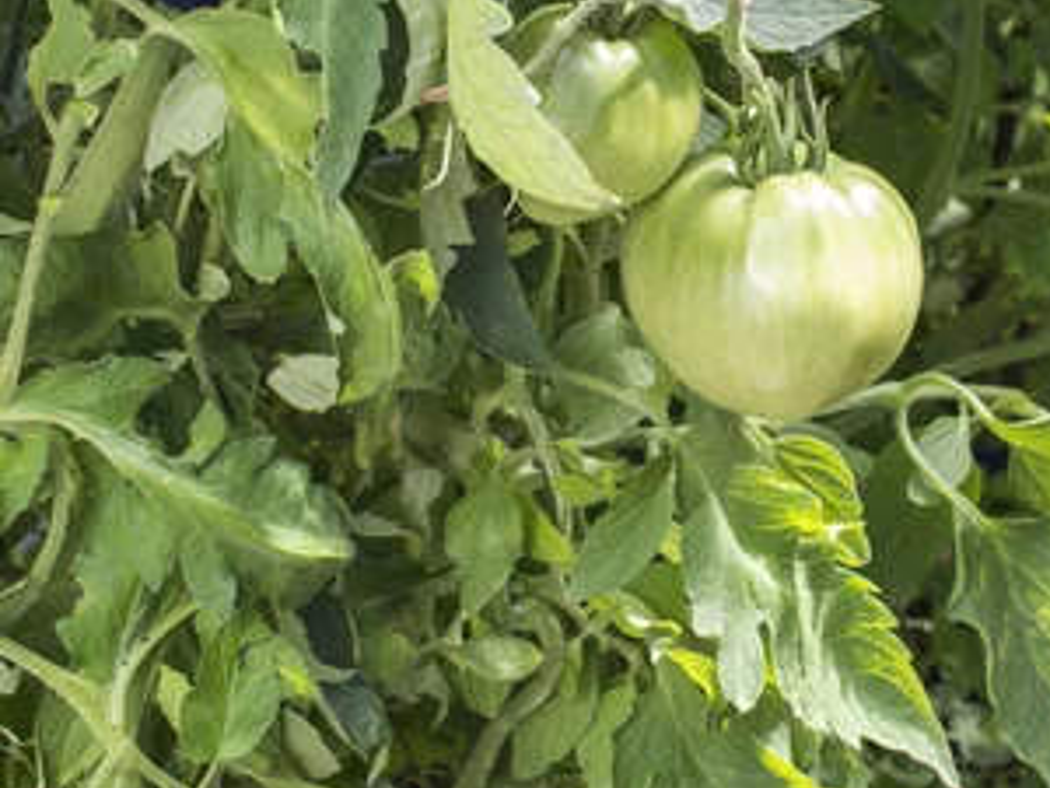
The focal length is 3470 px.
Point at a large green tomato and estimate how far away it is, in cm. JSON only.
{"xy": [775, 281], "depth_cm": 86.2}
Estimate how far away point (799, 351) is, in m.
0.873
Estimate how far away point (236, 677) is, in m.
0.938
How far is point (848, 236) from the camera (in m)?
0.873
